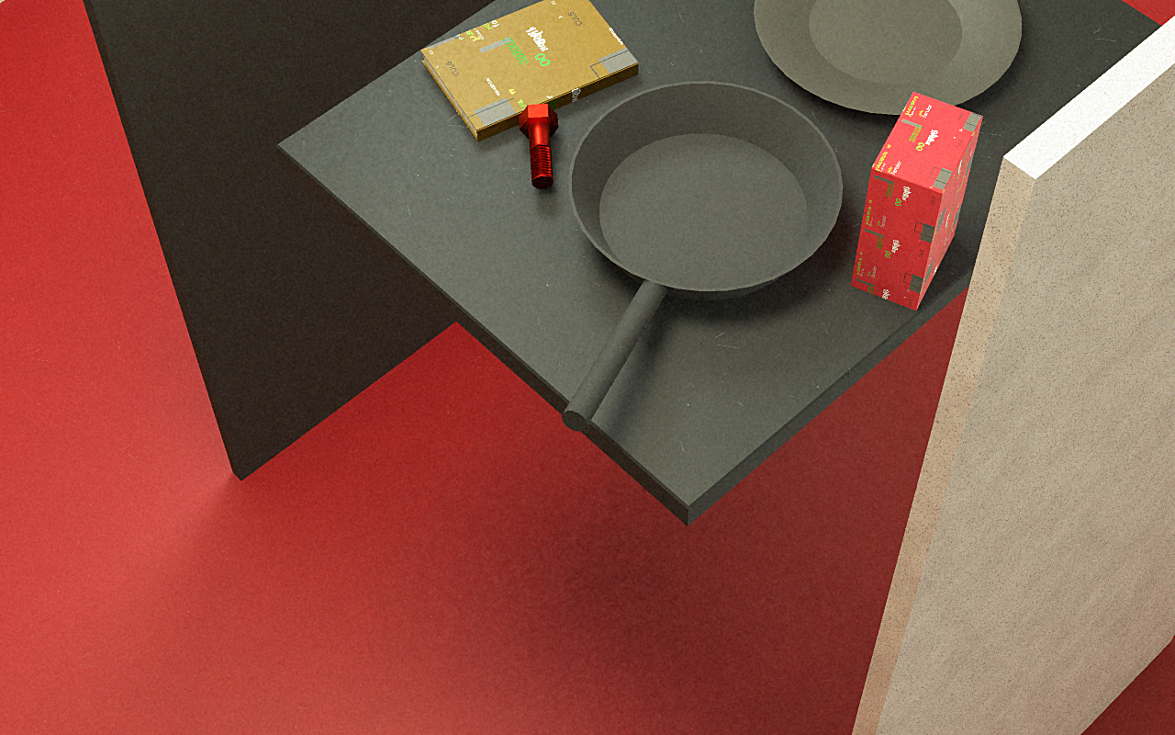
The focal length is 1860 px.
Please determine how far apart pixel (443, 50) and the book at (528, 63) are.
A) 0.14 metres B) 0.08 metres C) 0.23 metres D) 0.05 metres
-> B
Range to the pan at (697, 203)?
A) 1.67 metres B) 3.50 metres C) 0.38 metres D) 0.79 metres
-> A
Estimate depth: the box at (914, 199).
A) 3.27 metres B) 1.49 metres C) 7.18 metres
-> B
